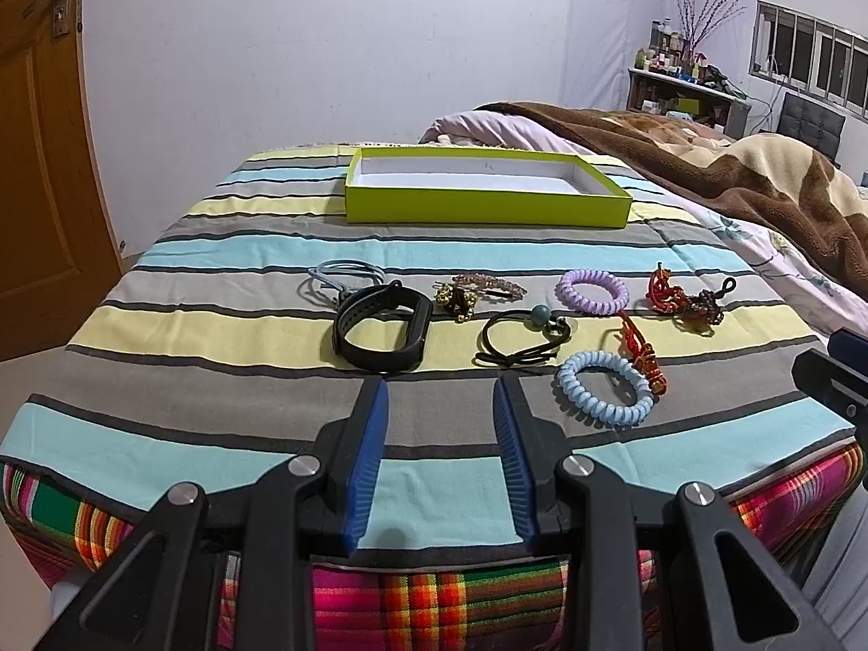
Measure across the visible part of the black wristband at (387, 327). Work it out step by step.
Actual size ≈ 5.3 cm
Endpoints: (335, 316), (425, 335)
Size in the image = √((425 - 335)² + (335 - 316)²) = 92 px
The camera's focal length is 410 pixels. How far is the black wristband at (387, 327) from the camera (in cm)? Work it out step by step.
Depth = focal length · actual size / size in the image = 410 · 5.3 / 92 = 23.6 cm
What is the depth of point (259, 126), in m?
1.22
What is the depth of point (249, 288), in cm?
27.1
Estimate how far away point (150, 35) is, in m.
0.84
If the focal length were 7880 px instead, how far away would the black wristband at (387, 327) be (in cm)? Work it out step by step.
Depth = focal length · actual size / size in the image = 7880 · 5.3 / 92 = 454.0 cm
